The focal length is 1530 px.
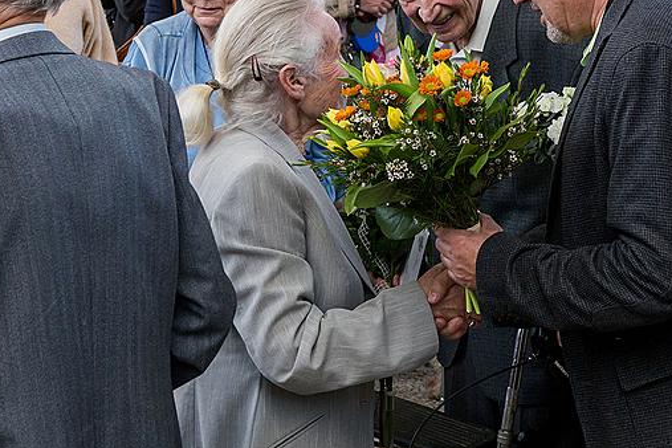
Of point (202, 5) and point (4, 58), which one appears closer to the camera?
point (4, 58)

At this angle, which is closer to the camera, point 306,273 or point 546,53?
point 306,273

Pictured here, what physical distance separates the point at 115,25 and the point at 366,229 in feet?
10.3

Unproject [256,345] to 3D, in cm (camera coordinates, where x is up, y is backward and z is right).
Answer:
(-23, -288, -15)

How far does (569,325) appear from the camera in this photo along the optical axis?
262cm

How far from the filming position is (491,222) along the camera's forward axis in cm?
294

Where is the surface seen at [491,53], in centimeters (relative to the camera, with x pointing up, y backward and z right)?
(44, -393, 40)

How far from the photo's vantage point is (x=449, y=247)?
2886 millimetres

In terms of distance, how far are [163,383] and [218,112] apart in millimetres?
1667

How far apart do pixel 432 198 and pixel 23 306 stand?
928mm

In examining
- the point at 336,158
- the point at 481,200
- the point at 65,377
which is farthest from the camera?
the point at 481,200

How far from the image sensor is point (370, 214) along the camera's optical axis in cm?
316

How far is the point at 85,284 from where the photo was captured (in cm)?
230

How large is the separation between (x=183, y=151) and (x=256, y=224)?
0.43 metres

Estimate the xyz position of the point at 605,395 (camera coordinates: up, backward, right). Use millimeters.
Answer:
(-311, -2756, 487)

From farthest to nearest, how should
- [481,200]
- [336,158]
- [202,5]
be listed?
[202,5] > [481,200] > [336,158]

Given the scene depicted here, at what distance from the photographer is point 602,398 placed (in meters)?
2.76

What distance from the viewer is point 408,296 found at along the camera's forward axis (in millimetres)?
3019

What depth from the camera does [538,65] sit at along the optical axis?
3.90m

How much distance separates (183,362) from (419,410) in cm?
173

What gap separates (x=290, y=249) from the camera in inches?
115

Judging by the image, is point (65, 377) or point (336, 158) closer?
point (65, 377)

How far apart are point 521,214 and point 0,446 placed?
1.75 m
